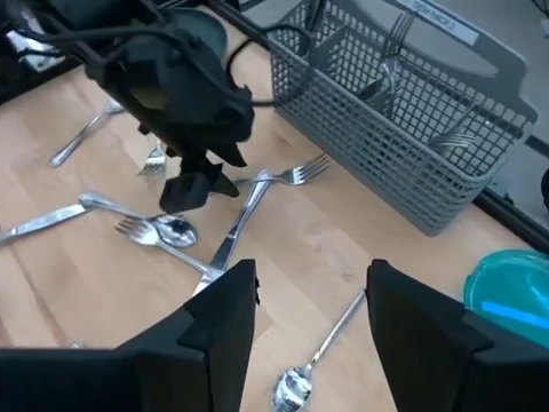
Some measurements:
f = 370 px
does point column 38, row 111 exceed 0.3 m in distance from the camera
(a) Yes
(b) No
(a) Yes
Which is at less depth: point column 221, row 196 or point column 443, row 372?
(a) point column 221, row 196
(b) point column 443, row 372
(b) point column 443, row 372
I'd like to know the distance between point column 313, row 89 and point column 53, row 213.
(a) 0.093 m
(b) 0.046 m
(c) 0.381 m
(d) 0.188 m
(c) 0.381 m
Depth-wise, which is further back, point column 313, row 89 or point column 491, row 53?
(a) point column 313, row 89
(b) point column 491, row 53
(a) point column 313, row 89
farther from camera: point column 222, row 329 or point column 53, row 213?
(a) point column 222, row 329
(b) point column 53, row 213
(b) point column 53, row 213
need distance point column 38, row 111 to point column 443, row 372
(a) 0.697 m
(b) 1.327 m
(a) 0.697 m
